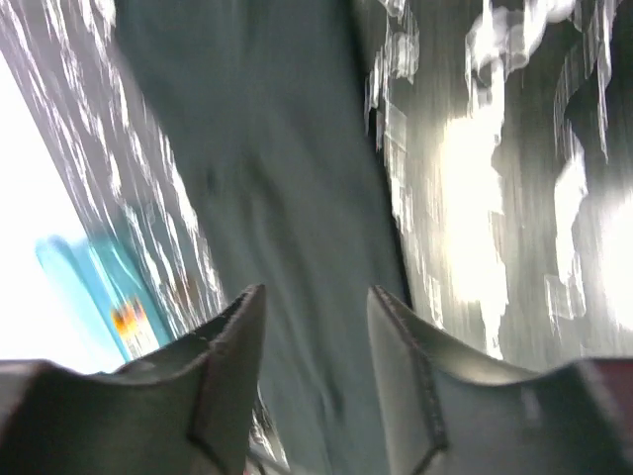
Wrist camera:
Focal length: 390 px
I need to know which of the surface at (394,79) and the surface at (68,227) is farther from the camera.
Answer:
surface at (68,227)
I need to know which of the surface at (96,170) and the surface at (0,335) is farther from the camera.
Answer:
surface at (0,335)
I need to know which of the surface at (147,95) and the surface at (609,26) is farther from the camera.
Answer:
surface at (147,95)
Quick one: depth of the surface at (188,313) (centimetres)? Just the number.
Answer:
55
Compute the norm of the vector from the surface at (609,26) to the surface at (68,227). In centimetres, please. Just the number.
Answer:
82
